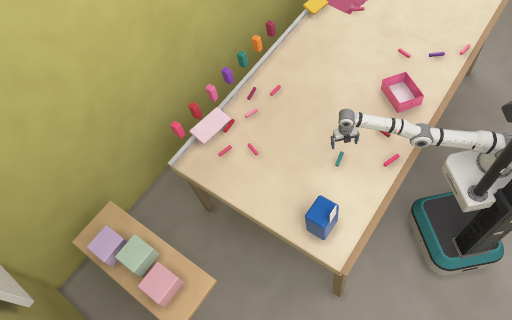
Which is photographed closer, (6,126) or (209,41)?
(6,126)

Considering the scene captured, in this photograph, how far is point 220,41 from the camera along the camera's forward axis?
3174 millimetres

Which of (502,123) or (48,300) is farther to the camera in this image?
(502,123)

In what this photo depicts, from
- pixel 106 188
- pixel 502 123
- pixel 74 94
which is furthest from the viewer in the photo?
pixel 502 123

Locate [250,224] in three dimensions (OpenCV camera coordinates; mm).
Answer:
(-43, 508, 2935)

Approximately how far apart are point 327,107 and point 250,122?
514 millimetres

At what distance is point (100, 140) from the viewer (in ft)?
8.495

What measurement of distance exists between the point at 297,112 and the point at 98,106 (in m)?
1.309

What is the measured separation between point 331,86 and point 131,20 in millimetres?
1366

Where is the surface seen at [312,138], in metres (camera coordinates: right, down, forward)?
(0.353, -0.134, 2.329)

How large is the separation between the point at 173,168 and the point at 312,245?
1.006 metres

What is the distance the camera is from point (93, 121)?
97.24 inches

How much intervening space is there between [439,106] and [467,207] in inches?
29.43

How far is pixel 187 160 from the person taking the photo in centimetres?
239.1

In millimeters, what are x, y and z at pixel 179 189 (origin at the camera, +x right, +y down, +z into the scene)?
(-658, 254, 3203)

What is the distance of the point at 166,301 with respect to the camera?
2064 millimetres

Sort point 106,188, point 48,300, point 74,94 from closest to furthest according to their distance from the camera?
point 74,94, point 48,300, point 106,188

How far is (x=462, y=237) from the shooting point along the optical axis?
2.243 m

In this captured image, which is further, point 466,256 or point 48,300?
point 48,300

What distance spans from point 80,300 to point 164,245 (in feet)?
3.577

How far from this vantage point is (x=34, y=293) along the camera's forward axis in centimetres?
243.5

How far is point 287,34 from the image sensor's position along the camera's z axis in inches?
111.40

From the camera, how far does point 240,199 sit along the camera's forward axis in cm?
218.7
